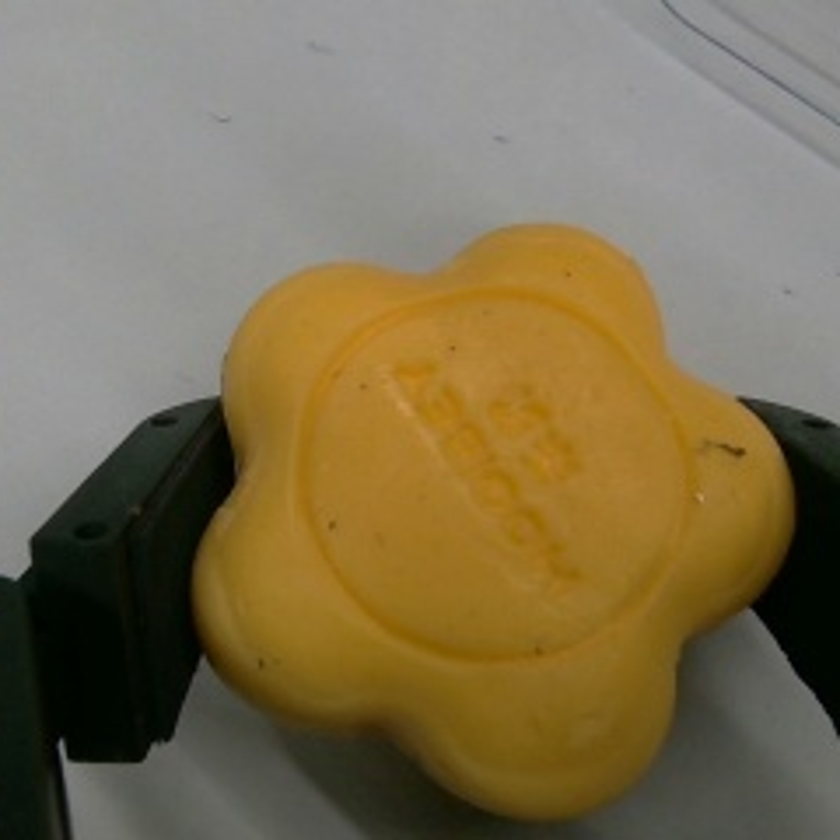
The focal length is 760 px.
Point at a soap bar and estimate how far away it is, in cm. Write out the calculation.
Pixel: (509, 512)
Endpoints: (225, 384), (738, 609)
Size in the image = √((738 - 225)² + (609 - 384)²) = 560 px
Actual size ≈ 5.2 cm
Distance from the camera = focal length × actual size / size in the image = 760 × 5.2 / 560 = 7.1 cm
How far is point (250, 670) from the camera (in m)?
0.07
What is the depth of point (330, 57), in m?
0.13
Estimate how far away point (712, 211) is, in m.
0.12
